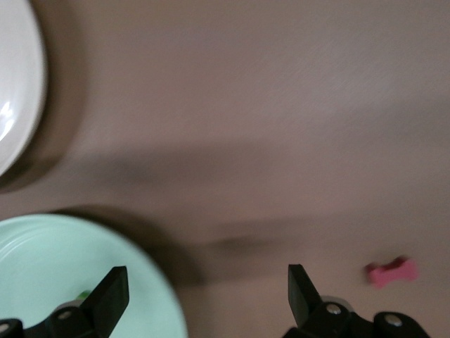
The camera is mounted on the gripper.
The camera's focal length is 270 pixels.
My fingers vs the small red letter: how far apart, left to right?
right by 13.8 centimetres
How far in the gripper's pointing direction does the small red letter lie beyond the fingertips?
approx. 3.8 centimetres
